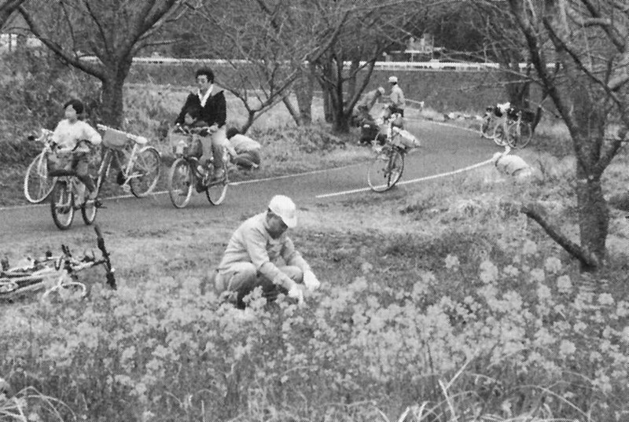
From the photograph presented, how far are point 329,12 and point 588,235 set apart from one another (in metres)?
13.5

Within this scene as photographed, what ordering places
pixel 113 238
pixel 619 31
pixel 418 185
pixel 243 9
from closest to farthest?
pixel 619 31
pixel 113 238
pixel 418 185
pixel 243 9

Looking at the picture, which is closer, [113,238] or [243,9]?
[113,238]

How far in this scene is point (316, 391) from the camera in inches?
241

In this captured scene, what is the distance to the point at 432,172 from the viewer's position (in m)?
24.9

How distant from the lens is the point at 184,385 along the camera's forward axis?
6406mm

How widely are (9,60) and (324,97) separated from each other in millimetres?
12969

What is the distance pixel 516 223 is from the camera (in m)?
15.8

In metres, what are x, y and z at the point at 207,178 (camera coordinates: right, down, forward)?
(-1.47, -0.44, 16.97)

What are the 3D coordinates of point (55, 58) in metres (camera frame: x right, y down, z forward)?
(-4.79, -2.82, 22.88)

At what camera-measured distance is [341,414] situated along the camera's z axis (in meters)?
5.62

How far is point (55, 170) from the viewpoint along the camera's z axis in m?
14.1

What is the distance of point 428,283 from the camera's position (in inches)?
433

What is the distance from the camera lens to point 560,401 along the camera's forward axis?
6062 millimetres

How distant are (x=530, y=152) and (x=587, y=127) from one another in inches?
756

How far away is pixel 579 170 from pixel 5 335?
20.1ft

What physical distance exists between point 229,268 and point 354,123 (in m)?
25.3

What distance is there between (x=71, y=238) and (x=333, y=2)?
14.5m

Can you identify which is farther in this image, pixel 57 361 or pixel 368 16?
pixel 368 16

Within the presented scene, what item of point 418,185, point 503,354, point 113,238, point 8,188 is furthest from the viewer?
point 418,185

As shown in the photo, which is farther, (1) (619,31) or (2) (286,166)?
(2) (286,166)

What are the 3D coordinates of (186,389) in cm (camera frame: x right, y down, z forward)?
(-65, 91, 633)

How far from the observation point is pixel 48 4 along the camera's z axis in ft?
75.9
